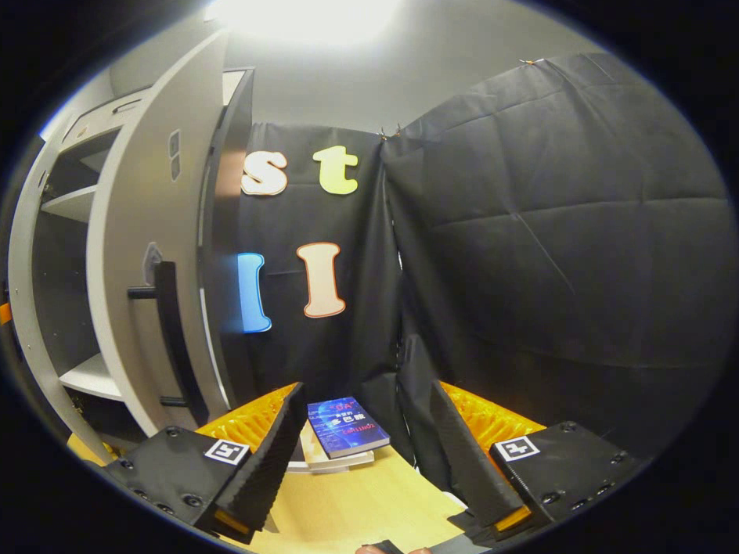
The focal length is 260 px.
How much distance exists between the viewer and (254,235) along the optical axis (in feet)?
2.702

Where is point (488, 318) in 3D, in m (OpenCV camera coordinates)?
(0.337, 0.132, 0.641)

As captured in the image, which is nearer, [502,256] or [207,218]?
[207,218]

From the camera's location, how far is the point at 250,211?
2.679 ft

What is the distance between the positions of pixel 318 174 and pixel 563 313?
1.012 m

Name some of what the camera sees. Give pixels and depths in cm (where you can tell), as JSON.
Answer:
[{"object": "wooden table", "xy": [350, 511]}, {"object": "blue book", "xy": [346, 426], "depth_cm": 57.5}]

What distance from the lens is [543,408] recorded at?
0.467m

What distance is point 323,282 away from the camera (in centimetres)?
95.5

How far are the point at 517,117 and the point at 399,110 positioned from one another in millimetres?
860

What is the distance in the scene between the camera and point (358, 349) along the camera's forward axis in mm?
1033

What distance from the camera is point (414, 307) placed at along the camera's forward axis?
971 mm

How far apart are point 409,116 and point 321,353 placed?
54.30 inches

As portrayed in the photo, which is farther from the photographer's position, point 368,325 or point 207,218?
point 368,325

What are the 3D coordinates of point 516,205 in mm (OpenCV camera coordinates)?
(362, -202, 520)

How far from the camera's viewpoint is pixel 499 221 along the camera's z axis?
0.570 meters

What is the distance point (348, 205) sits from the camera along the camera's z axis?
1017mm

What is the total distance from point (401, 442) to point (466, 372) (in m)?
0.595

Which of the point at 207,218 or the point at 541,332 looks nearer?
the point at 207,218
